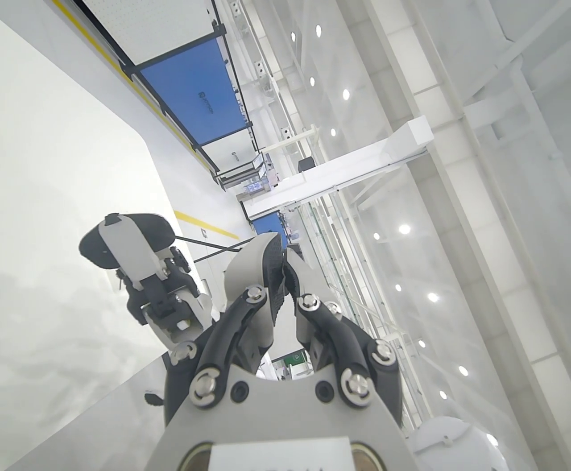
Who's closer to the camera, point (250, 155) or point (166, 103)? -> point (166, 103)
Who's closer to the camera, point (365, 309) or point (209, 235)? -> point (209, 235)
Who's closer to the camera, point (139, 23) or point (474, 159)? -> point (139, 23)
Estimate the distance from the camera to point (200, 162). Measure in metres. -> around 2.91 metres
how far apart point (166, 103) and point (250, 155)
Measure in metres. -> around 1.69 metres
Distance, point (474, 159) to point (209, 235)? Measure in metres. -> around 3.35 metres
